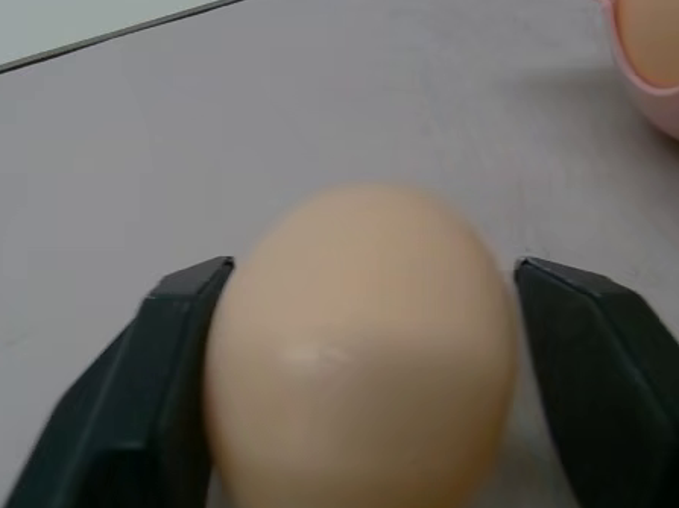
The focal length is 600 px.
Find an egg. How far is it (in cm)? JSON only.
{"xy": [360, 355], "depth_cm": 6.6}
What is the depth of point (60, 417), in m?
0.064
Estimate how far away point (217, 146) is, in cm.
12.8
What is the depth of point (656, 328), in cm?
7.2
